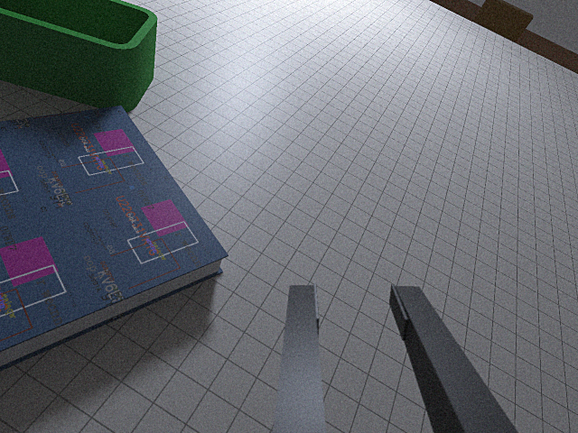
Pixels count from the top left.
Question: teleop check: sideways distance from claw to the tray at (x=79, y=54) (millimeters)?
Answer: Around 143 millimeters to the left.

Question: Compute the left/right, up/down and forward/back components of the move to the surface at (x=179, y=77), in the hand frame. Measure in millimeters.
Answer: That's 106 millimeters to the left, 39 millimeters up and 237 millimeters forward.

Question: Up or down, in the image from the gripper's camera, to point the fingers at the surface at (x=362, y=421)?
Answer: Looks like down.

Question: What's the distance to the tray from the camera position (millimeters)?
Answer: I'd say 234 millimeters.

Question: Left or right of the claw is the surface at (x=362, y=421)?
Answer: For the surface at (x=362, y=421), it's right.

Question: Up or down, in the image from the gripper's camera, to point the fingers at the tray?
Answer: Camera frame says up.

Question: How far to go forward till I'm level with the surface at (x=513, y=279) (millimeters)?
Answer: 145 millimeters more.

